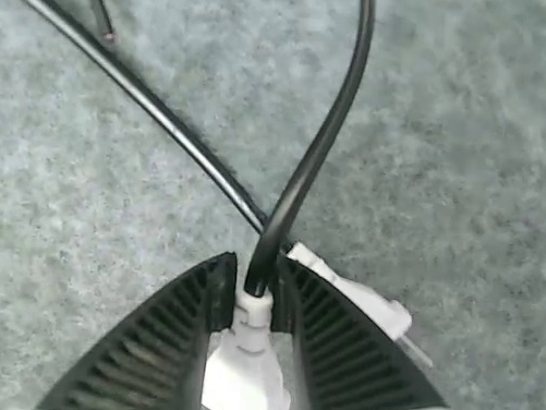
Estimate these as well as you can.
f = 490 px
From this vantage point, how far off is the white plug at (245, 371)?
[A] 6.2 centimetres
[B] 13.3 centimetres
B

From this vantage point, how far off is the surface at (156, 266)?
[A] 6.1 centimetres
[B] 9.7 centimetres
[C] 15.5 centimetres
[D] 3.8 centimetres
C

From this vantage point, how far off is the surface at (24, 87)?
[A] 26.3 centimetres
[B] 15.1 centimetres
B

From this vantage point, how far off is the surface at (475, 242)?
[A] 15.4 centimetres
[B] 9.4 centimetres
A

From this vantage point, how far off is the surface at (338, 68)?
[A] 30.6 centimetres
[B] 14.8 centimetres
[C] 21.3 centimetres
B

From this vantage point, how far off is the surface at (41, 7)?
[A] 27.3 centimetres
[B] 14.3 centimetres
B

